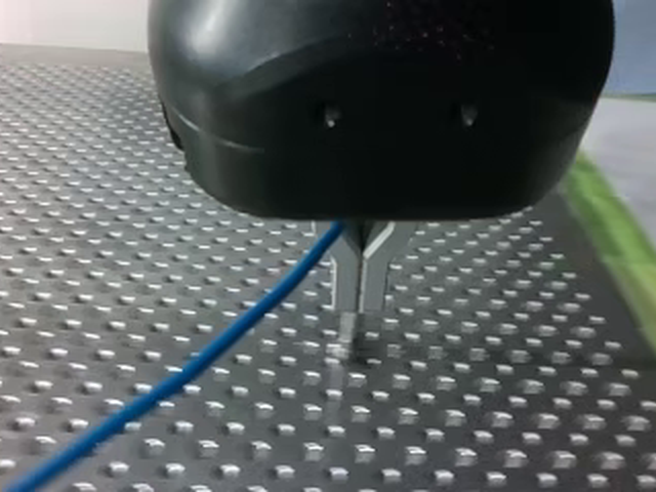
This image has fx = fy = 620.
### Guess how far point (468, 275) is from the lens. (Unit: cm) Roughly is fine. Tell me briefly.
The z-distance from the camera to point (468, 275) is 35 cm.

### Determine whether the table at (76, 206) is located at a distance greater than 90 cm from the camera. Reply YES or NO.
NO.

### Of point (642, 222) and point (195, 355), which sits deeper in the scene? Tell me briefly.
Checking point (642, 222) against point (195, 355), the farther from the camera turns out to be point (642, 222).

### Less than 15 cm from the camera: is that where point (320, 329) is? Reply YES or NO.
NO.

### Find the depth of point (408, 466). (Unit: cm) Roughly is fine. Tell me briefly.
The camera sees point (408, 466) at a depth of 24 cm.

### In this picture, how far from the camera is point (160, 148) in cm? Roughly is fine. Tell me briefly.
From the lens, point (160, 148) is about 46 cm away.

